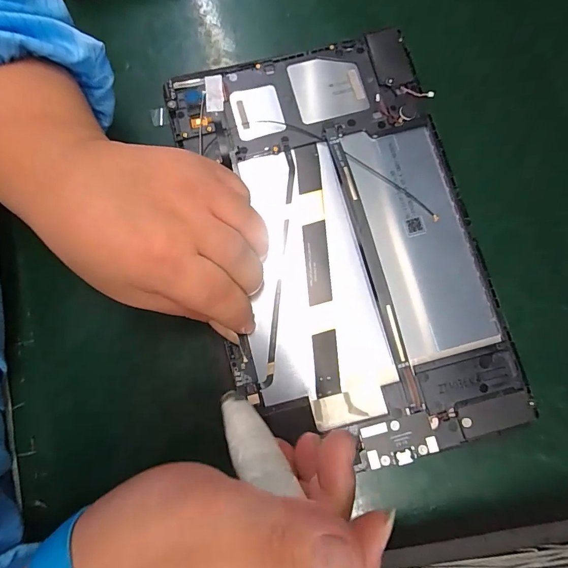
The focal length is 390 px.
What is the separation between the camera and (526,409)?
0.20 m

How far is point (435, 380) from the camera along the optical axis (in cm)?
20.2

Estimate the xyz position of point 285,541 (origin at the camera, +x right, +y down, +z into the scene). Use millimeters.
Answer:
(0, 76, 114)

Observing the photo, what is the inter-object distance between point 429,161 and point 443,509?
199 mm

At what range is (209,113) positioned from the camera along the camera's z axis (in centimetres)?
22.8

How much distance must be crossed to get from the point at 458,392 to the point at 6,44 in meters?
0.26

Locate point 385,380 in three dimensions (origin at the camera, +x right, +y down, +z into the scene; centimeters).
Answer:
(5.4, 5.1, 20.4)

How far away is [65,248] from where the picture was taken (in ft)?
0.57

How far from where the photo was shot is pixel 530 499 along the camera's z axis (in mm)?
216

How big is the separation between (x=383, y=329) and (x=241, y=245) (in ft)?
0.30

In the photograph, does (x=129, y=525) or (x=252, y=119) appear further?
(x=252, y=119)

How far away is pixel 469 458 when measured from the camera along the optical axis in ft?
0.73

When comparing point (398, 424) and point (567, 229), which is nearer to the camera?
point (398, 424)

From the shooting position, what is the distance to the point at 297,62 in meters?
0.23

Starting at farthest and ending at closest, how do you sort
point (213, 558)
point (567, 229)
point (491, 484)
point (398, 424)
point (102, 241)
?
1. point (567, 229)
2. point (491, 484)
3. point (398, 424)
4. point (102, 241)
5. point (213, 558)

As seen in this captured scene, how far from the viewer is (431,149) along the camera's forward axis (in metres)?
0.22

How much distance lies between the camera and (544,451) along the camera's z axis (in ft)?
0.72

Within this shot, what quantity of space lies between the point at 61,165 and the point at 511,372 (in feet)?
0.78

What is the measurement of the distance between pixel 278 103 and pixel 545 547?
11.15 inches

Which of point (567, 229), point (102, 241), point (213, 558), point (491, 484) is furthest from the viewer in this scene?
point (567, 229)

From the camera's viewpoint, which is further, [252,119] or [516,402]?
[252,119]

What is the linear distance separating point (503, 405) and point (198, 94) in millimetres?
243

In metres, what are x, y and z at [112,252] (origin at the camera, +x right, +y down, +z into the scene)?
(-0.072, -0.013, 0.161)
